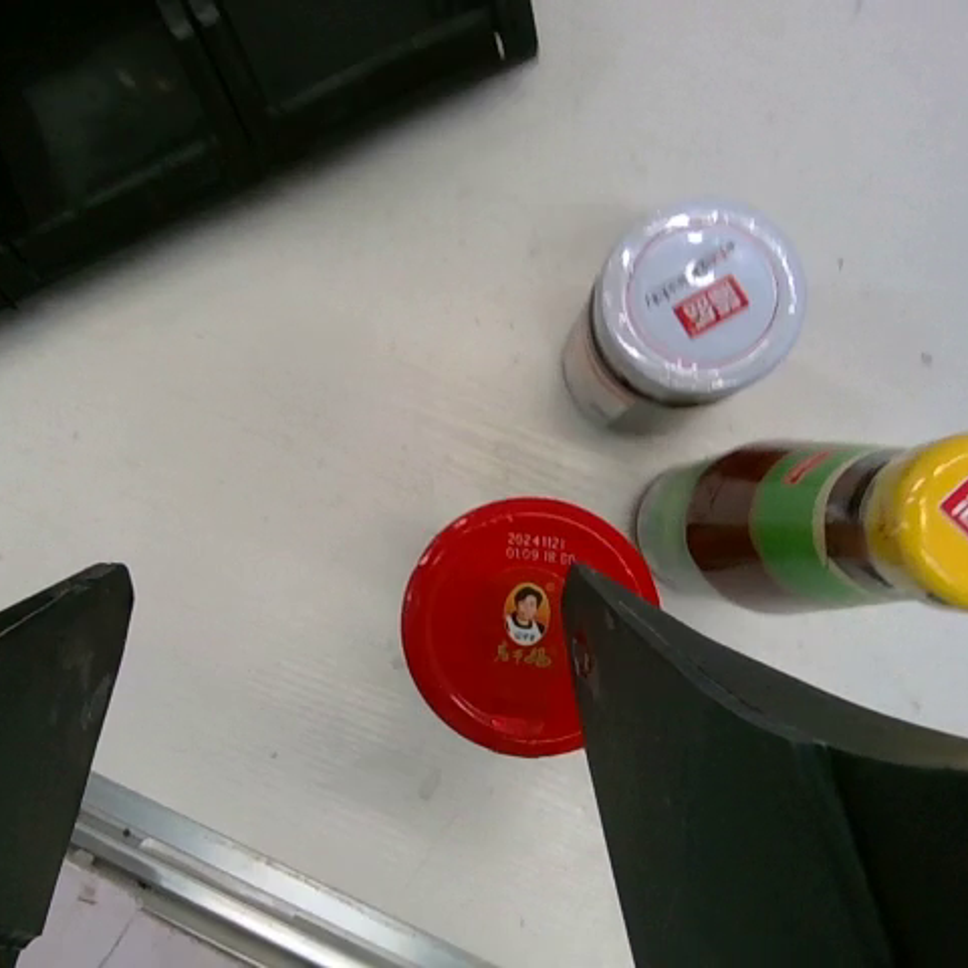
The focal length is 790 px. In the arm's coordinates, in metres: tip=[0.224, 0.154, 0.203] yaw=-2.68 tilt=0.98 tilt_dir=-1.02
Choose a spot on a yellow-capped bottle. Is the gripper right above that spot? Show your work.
Yellow-capped bottle: pixel (777, 525)
Going straight down, the gripper lands at: (419, 575)
Gap right in the picture ≈ 0.097 m
Gap up in the picture ≈ 0.013 m
Picture right, in the arm's axes = (cos(yaw), sin(yaw)) = (cos(-2.68), sin(-2.68)) = (-0.895, -0.445)
Picture up, in the arm's axes = (-sin(yaw), cos(yaw)) = (0.445, -0.895)
Move = gap right × picture right + gap up × picture up = 0.097 × (-0.895, -0.445) + 0.013 × (0.445, -0.895) = (-0.081, -0.055) m
Goal = tip + move = (0.224, 0.154) + (-0.081, -0.055) = (0.143, 0.099) m
Distance to move = √((-0.081)² + (-0.055)²) = 0.098 m
Lined up (within 0.02 m)? 0.098 ≥ 0.02, so no
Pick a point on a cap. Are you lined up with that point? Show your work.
Cap: pixel (482, 634)
Going straight down, the gripper lands at: (419, 575)
Gap right in the picture ≈ 0.026 m
Gap up in the picture ≈ -0.014 m
Picture right, in the arm's axes = (cos(yaw), sin(yaw)) = (cos(-2.68), sin(-2.68)) = (-0.895, -0.445)
Picture up, in the arm's axes = (-sin(yaw), cos(yaw)) = (0.445, -0.895)
Move = gap right × picture right + gap up × picture up = 0.026 × (-0.895, -0.445) + (-0.014) × (0.445, -0.895) = (-0.029, 0.001) m
Goal = tip + move = (0.224, 0.154) + (-0.029, 0.001) = (0.195, 0.155) m
Distance to move = √((-0.029)² + 0.001²) = 0.029 m
Lined up (within 0.02 m)? 0.029 ≥ 0.02, so no
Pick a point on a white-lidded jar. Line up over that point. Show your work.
White-lidded jar: pixel (696, 303)
Going straight down, the gripper lands at: (419, 575)
Gap right in the picture ≈ 0.090 m
Gap up in the picture ≈ 0.082 m
Picture right, in the arm's axes = (cos(yaw), sin(yaw)) = (cos(-2.68), sin(-2.68)) = (-0.895, -0.445)
Picture up, in the arm's axes = (-sin(yaw), cos(yaw)) = (0.445, -0.895)
Move = gap right × picture right + gap up × picture up = 0.090 × (-0.895, -0.445) + 0.082 × (0.445, -0.895) = (-0.044, -0.113) m
Goal = tip + move = (0.224, 0.154) + (-0.044, -0.113) = (0.180, 0.041) m
Distance to move = √((-0.044)² + (-0.113)²) = 0.121 m
Lined up to begin with (within 0.02 m)? 0.121 ≥ 0.02, so no
